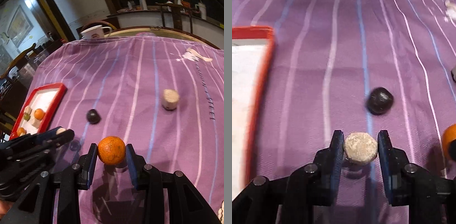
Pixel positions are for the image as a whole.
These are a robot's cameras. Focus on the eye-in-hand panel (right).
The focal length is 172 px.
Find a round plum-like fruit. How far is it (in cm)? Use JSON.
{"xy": [380, 101], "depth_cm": 17.0}
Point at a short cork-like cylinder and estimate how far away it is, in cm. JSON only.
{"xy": [361, 147], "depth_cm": 10.8}
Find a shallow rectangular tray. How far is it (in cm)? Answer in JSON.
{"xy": [261, 81], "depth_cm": 14.7}
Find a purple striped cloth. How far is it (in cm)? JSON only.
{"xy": [334, 28], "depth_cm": 23.8}
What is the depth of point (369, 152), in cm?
10.7
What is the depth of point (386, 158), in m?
0.089
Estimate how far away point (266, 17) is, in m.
0.227
